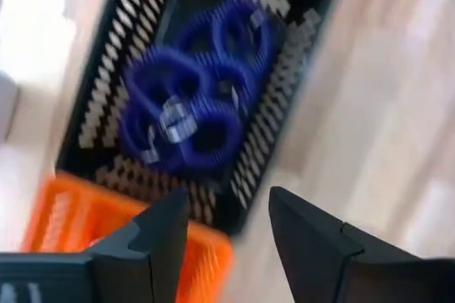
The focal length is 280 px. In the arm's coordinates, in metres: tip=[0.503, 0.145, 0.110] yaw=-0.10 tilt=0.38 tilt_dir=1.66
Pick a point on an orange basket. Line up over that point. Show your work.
Orange basket: at (81, 210)
Where the gripper would land: (233, 186)
Gap right in the picture: about -0.107 m
Gap up in the picture: about -0.020 m
Picture right, in the arm's axes = (cos(yaw), sin(yaw)) = (cos(-0.10), sin(-0.10)) = (0.995, -0.100)
Picture up, in the arm's axes = (-sin(yaw), cos(yaw)) = (0.100, 0.995)
Move = gap right * picture right + gap up * picture up = -0.107 * (0.995, -0.100) + (-0.020) * (0.100, 0.995) = (-0.108, -0.009) m
Target = tip + move = (0.503, 0.145) + (-0.108, -0.009) = (0.395, 0.136) m
Distance to move = sqrt((-0.108)^2 + (-0.009)^2) = 0.108 m
Lined up before the move (within 0.02 m)? 0.108 >= 0.02, so no
